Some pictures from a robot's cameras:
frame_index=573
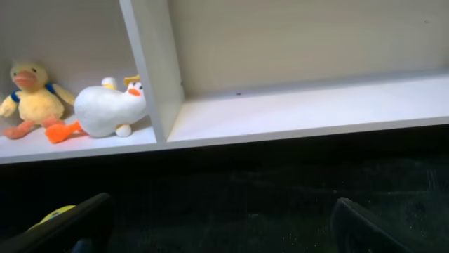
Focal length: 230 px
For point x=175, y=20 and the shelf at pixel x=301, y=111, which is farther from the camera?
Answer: Point x=175, y=20
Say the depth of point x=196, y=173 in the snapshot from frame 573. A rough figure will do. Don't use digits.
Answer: Thirty-nine centimetres
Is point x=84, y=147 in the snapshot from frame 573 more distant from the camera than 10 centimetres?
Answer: Yep
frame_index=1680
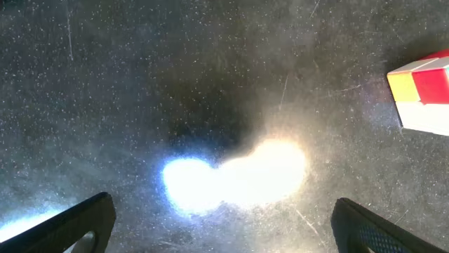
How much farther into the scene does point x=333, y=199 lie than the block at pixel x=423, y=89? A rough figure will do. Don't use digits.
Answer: Four centimetres
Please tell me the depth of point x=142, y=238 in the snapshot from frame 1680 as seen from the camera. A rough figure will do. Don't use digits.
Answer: Twenty centimetres
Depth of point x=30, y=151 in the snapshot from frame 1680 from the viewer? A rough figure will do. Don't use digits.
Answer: Nineteen centimetres
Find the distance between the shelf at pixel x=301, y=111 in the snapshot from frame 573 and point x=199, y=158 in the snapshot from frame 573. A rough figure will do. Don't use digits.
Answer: Twenty centimetres
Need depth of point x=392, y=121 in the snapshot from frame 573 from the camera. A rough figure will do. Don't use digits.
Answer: Thirty centimetres
